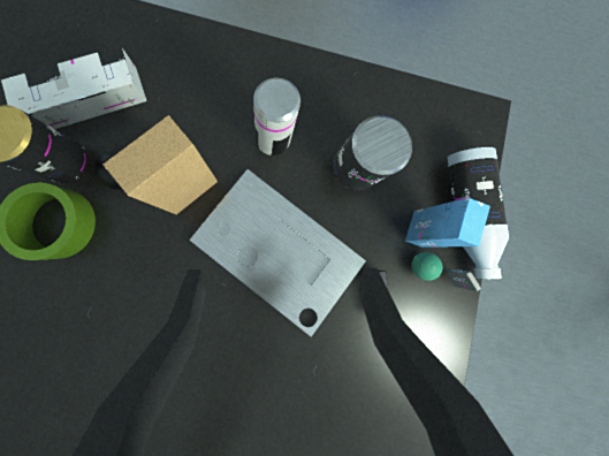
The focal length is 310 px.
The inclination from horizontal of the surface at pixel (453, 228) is 90 deg.
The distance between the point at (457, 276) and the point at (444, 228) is 112 mm.
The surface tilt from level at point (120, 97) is 90 deg.
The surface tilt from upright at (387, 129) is 90 deg.
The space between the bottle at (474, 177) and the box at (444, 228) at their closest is 26 mm.
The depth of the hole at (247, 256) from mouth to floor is 6 mm.
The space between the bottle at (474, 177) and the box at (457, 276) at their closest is 15 mm.
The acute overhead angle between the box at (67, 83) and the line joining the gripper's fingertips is 19 deg.
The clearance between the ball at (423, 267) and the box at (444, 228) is 8 mm.
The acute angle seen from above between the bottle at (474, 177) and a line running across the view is 86 deg.
